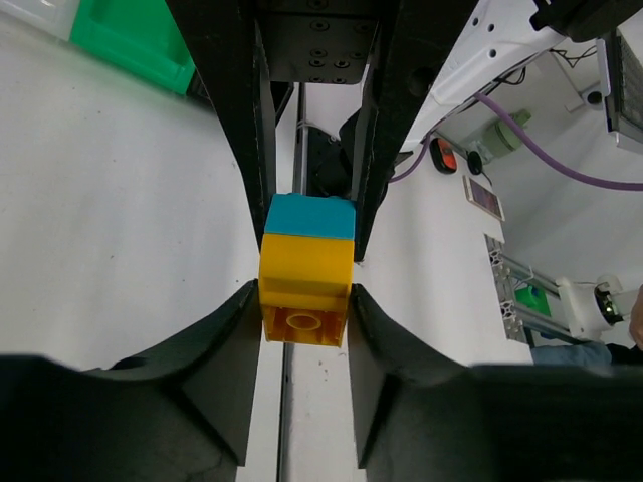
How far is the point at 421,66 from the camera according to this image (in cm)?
11.0

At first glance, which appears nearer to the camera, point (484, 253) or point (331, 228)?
point (331, 228)

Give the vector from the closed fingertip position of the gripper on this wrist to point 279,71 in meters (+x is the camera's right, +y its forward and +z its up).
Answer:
(-0.011, 0.012, 0.088)

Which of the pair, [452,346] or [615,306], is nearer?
[452,346]

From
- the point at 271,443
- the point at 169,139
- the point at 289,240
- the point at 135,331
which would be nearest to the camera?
the point at 289,240

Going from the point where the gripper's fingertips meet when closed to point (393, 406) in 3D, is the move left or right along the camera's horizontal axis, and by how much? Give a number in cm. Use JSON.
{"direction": "right", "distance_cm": 1.6}

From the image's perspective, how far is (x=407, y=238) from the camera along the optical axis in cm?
69.4

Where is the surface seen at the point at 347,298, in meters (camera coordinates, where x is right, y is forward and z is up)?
(0.009, 0.134, -0.019)

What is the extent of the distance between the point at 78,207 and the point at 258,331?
0.312 meters

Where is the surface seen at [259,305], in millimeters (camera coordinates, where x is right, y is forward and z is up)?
(-21, 137, -22)

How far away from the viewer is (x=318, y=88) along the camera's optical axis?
2.236 ft

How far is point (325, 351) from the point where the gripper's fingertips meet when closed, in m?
0.344

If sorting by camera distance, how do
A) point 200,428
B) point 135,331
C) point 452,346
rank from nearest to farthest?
point 200,428 → point 135,331 → point 452,346

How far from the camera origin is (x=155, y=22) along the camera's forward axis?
506 millimetres

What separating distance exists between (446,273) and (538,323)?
283 millimetres

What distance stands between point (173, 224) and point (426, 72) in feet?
1.180

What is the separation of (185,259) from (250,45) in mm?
334

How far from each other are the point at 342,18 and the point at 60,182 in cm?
34.3

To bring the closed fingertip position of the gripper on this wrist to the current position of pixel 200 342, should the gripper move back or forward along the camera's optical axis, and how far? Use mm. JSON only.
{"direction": "back", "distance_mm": 62}

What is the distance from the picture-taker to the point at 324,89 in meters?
0.692

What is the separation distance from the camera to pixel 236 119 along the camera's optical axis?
123mm

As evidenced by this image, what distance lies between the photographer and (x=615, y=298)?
90.9cm

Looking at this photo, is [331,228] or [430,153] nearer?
[331,228]

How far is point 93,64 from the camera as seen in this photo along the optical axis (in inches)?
16.96

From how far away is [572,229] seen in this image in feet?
4.652

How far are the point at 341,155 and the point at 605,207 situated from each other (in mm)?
1201

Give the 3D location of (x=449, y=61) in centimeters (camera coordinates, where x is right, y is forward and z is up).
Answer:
(12.6, 38.0, 17.7)
